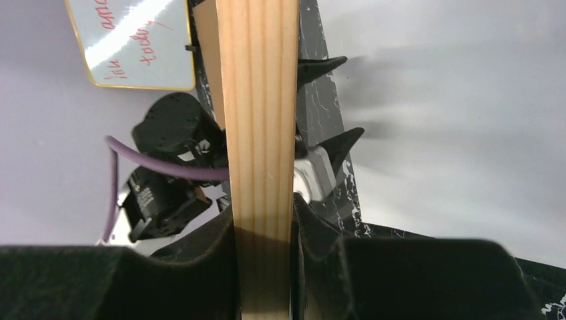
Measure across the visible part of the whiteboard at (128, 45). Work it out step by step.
Real size ≈ 25.7 cm
Opposite edges: (79, 45), (185, 45)
Size in pixels = 185 - 79 = 106 px
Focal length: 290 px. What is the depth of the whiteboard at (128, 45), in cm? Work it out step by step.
Depth = focal length × real size / size in pixels = 290 × 25.7 / 106 = 70.3 cm
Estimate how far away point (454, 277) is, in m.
0.03
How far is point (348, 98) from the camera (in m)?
0.40
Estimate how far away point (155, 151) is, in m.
0.25
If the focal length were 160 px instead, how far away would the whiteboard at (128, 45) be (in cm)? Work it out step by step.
Depth = focal length × real size / size in pixels = 160 × 25.7 / 106 = 38.8 cm
